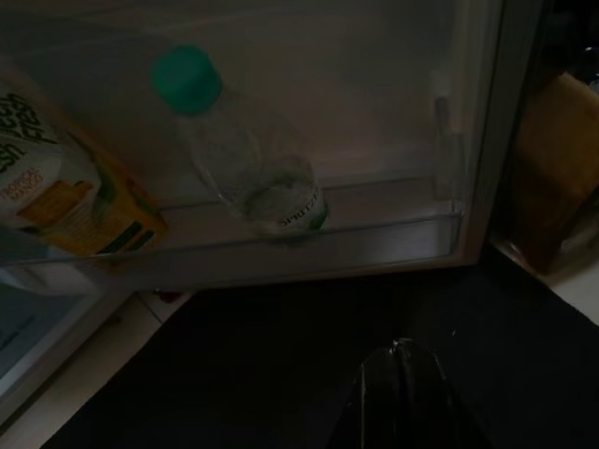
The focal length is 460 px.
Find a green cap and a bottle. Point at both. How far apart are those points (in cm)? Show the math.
Green cap: pixel (185, 80), depth ≈ 21.5 cm
Bottle: pixel (248, 158), depth ≈ 26.8 cm
Gap across the image ≈ 3.0 cm
Depth gap = 26.8 - 21.5 = 5.3 cm
Total distance = sqrt(gap across the image^2 + depth gap^2) = sqrt(3.0^2 + 5.3^2) = 6.1 cm
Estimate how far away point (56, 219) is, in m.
0.327
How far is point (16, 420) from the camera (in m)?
0.760
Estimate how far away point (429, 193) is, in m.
0.416
